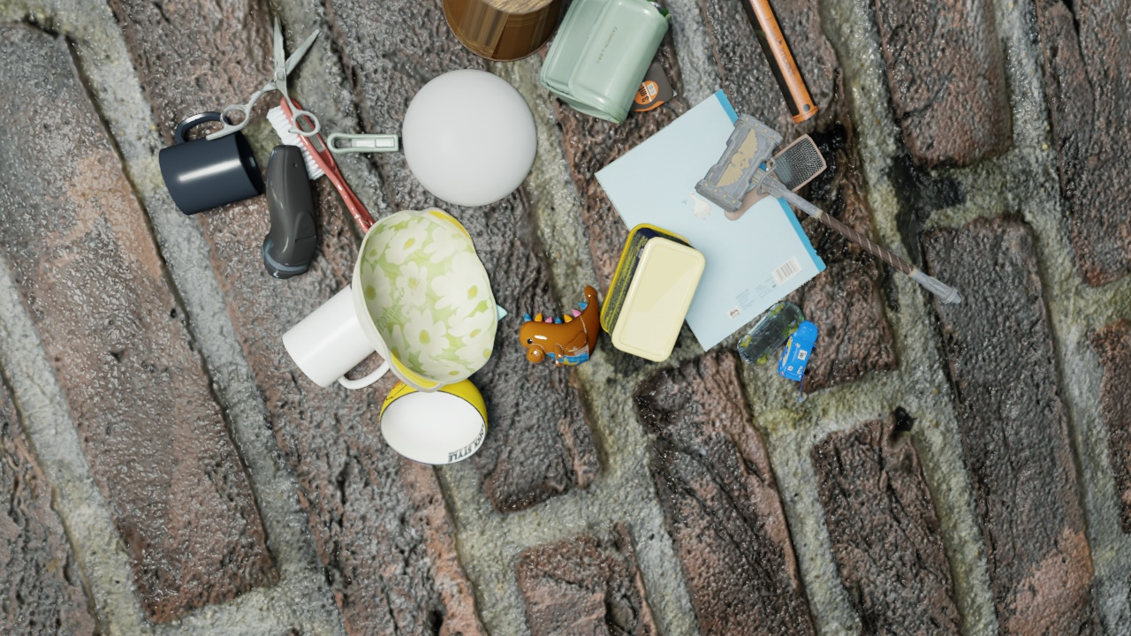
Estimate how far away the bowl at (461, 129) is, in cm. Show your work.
Edges: (469, 69), (469, 206)
True size parallel to the image plane: about 14.9 cm
Size in the image = 206 - 69 = 137 px
Focal length: about 810 px
Distance = focal length * true size / size in the image = 810 * 14.9 / 137 = 88.1 cm
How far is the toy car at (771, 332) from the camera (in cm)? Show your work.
Edges: (795, 304), (744, 359)
True size parallel to the image plane: about 9.1 cm
Size in the image = sqrt((795 - 744)^2 + (359 - 304)^2) = 75 px
Distance = focal length * true size / size in the image = 810 * 9.1 / 75 = 98.3 cm
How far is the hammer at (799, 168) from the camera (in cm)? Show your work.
Edges: (695, 184), (958, 292)
True size parallel to the image plane: about 32.2 cm
Size in the image = sqrt((958 - 695)^2 + (292 - 184)^2) = 284 px
Distance = focal length * true size / size in the image = 810 * 32.2 / 284 = 91.8 cm
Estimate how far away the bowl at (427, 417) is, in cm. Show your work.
Edges: (380, 422), (486, 422)
True size parallel to the image plane: about 11.9 cm
Size in the image = 486 - 380 = 106 px
Distance = focal length * true size / size in the image = 810 * 11.9 / 106 = 90.9 cm
